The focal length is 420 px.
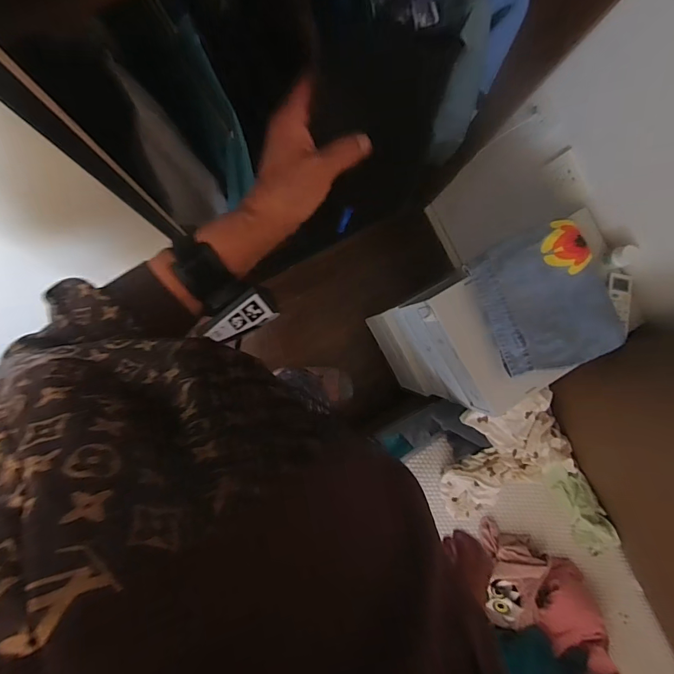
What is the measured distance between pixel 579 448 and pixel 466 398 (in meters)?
0.653

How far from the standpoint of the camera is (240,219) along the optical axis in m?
0.337

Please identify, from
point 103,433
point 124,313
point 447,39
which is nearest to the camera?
point 103,433

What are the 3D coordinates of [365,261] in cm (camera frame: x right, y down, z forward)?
(9.5, -25.4, 139.7)

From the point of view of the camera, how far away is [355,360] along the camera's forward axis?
1532mm

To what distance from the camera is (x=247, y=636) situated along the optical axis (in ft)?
0.775

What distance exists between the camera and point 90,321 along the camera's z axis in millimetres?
318

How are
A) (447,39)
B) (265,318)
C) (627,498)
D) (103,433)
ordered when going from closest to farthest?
(103,433)
(265,318)
(447,39)
(627,498)

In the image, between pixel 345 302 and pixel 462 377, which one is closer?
pixel 462 377

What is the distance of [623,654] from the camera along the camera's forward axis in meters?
1.013

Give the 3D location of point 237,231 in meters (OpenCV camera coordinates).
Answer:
(-0.081, -0.085, 0.337)

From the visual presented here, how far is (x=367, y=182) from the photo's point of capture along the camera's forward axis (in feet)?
4.168

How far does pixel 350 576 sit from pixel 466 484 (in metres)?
0.728

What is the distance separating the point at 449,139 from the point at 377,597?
0.876 meters

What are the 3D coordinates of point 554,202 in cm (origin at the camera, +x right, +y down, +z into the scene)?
(46.5, -28.7, 89.0)

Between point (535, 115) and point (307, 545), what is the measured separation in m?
0.893

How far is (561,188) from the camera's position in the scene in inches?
33.69

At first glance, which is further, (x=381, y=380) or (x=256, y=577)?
(x=381, y=380)

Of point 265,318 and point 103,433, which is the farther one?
point 265,318

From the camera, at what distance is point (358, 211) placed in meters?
1.321

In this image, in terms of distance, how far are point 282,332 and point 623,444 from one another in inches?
43.10

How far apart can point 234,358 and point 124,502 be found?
0.494 ft

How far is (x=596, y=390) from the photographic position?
114.3 cm
